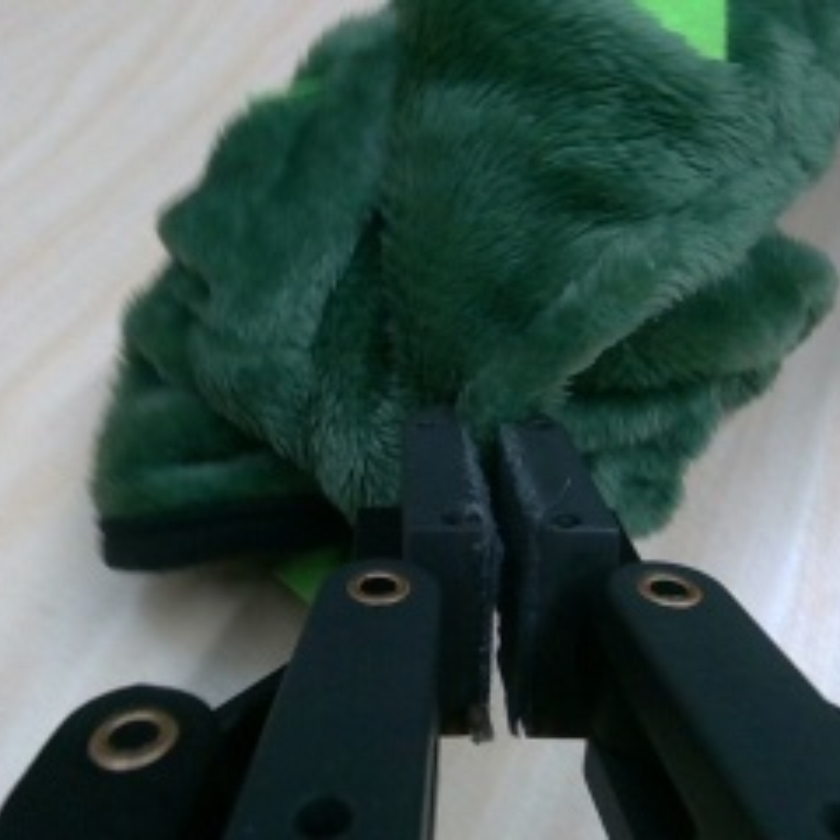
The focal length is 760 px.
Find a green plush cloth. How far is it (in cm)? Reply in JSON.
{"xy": [467, 236], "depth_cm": 12.4}
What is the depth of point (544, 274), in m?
0.101
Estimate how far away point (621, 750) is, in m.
0.073
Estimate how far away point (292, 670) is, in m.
0.061
